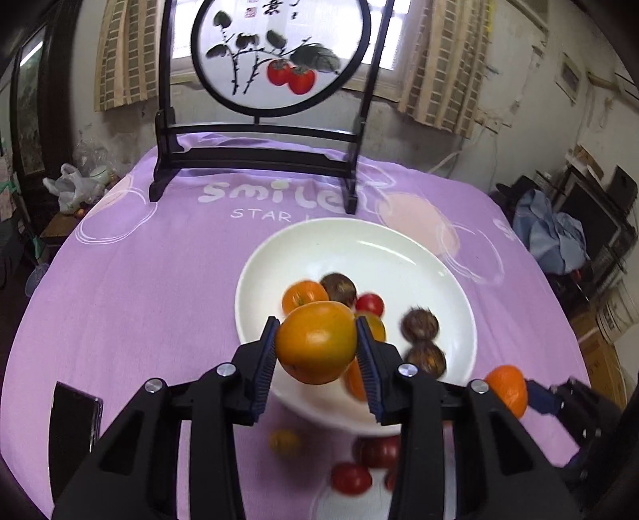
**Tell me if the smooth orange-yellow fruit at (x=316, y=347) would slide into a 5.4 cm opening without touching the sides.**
Yes.

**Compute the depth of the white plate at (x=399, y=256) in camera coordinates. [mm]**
315 mm.

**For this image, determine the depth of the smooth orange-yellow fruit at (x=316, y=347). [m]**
0.096 m.

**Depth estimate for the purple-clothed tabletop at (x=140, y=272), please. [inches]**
I'd estimate 9.4 in.

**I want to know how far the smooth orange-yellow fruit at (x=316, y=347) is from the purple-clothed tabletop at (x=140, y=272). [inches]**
10.1 in or so.

